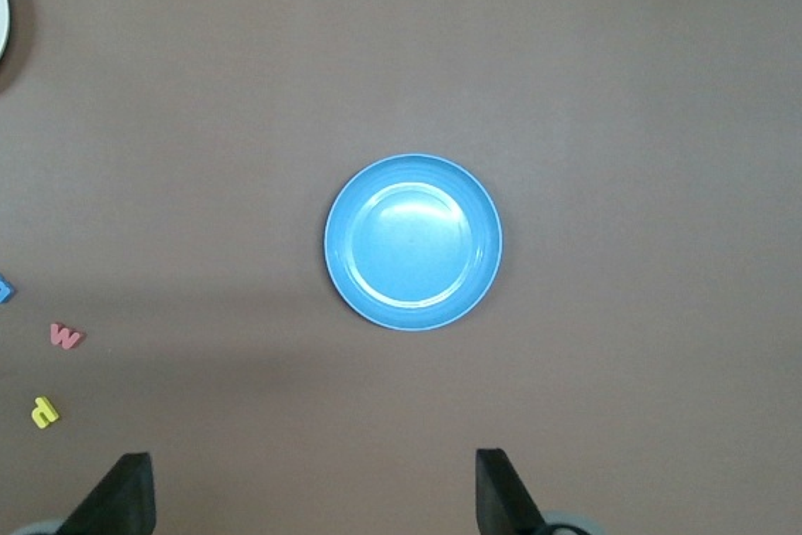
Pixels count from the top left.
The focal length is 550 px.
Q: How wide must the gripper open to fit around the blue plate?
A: 0.198 m
